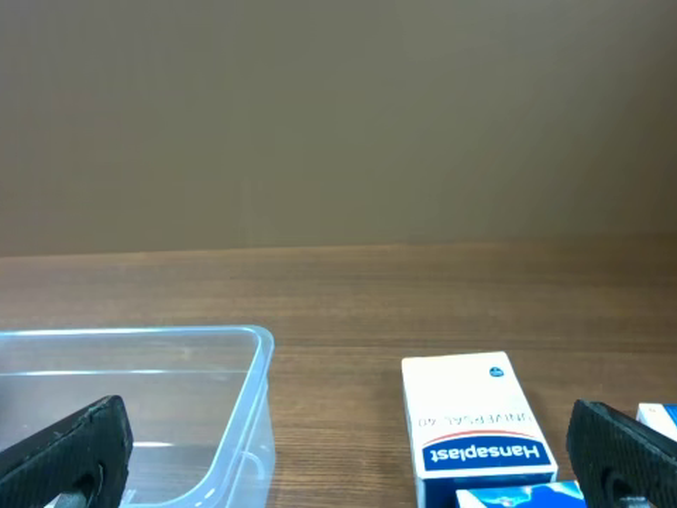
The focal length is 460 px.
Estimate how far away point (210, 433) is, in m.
0.338
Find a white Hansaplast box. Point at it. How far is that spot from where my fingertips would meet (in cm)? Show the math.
Where the fingertips would meet: at (360, 420), depth ≈ 9.5 cm
White Hansaplast box: at (480, 446), depth ≈ 27.3 cm
Ahead = object depth - fingertip depth = 27.3 - 9.5 = 17.8 cm
Right of the fingertips ≈ 7.2 cm
Down from the fingertips ≈ 8.1 cm
Straight-line distance = √(ahead² + right² + down²) = √(17.8² + 7.2² + 8.1²) = 20.8 cm
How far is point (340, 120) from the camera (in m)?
0.566
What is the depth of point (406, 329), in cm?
45.0
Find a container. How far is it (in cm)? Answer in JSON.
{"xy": [3, 381], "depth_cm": 31.8}
